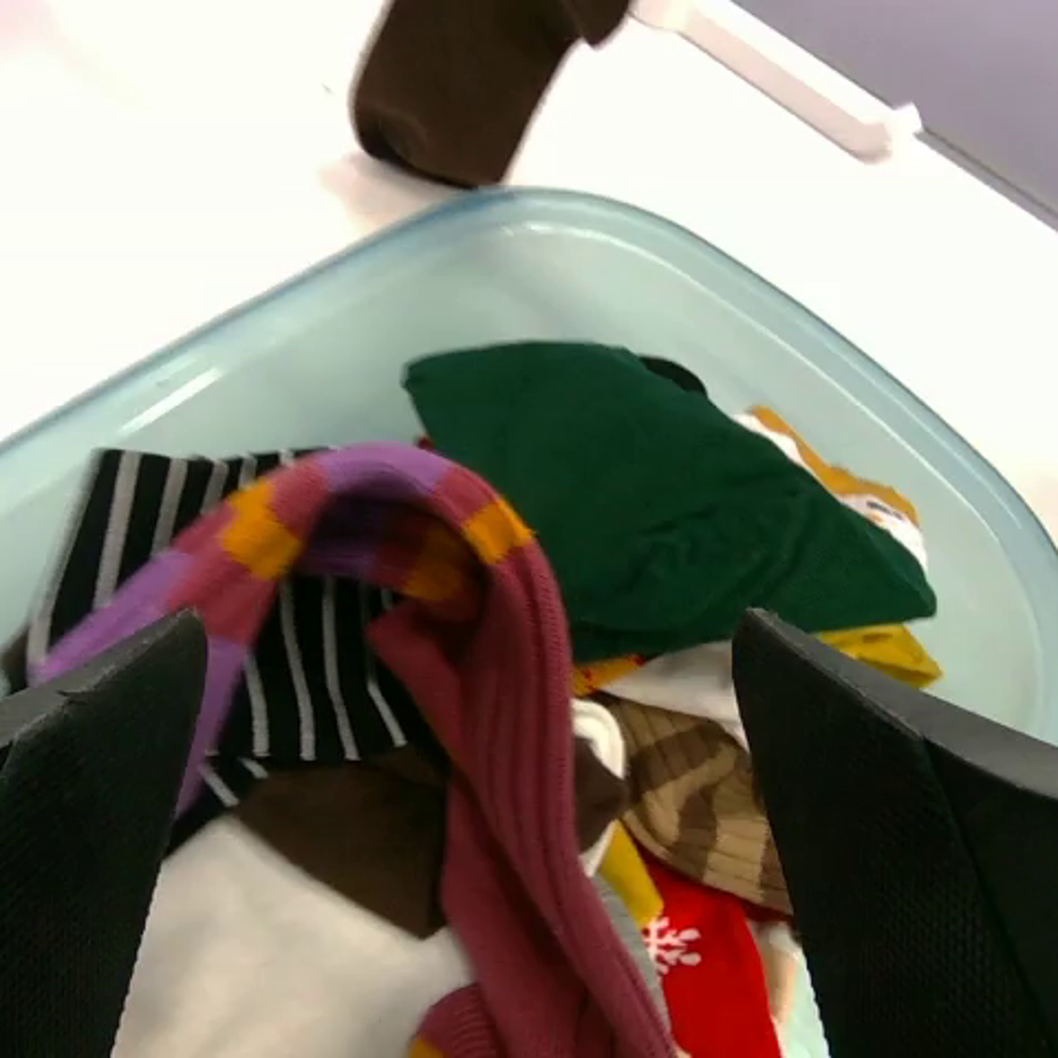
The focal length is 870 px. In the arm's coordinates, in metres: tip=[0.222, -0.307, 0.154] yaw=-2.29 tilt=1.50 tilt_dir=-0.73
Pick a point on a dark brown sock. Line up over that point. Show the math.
Dark brown sock: at (455, 76)
Going straight down, the gripper lands at: (431, 788)
Error right in the image: about -0.003 m
Error up in the image: about 0.303 m
Image right, in the arm's axes = (cos(yaw), sin(yaw)) = (cos(-2.29), sin(-2.29)) = (-0.659, -0.752)
Image up, in the arm's axes = (-sin(yaw), cos(yaw)) = (0.752, -0.659)
Move = error right * image right + error up * image up = -0.003 * (-0.659, -0.752) + 0.303 * (0.752, -0.659) = (0.230, -0.197) m
Goal = tip + move = (0.222, -0.307) + (0.230, -0.197) = (0.452, -0.504) m
Length of the move = sqrt(0.230^2 + (-0.197)^2) = 0.303 m
Already lined up (within 0.02 m)? 0.303 >= 0.02, so no
